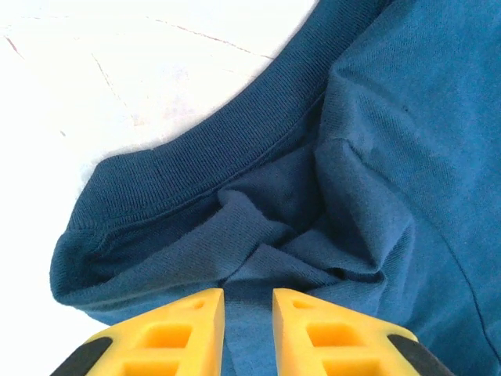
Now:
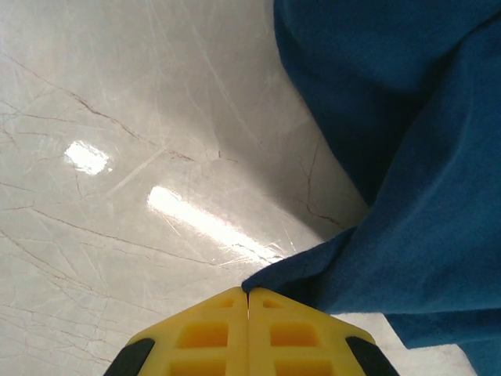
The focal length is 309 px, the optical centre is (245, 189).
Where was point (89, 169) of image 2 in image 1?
out of view
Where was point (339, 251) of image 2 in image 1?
moved
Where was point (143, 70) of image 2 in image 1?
out of view
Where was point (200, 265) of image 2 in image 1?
out of view
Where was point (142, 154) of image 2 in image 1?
out of view
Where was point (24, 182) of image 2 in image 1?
out of view
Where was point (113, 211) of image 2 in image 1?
out of view
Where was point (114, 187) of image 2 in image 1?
out of view
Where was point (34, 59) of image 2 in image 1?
out of view
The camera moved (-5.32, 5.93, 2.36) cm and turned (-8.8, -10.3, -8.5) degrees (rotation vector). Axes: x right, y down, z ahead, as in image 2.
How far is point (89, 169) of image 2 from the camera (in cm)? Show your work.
Same point in image 1: out of view, so can't triangulate
Estimated depth ≈ 12.3 cm
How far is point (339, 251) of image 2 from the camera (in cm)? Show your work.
Same point in image 1: it moved, so can't triangulate
Estimated depth ≈ 11.5 cm
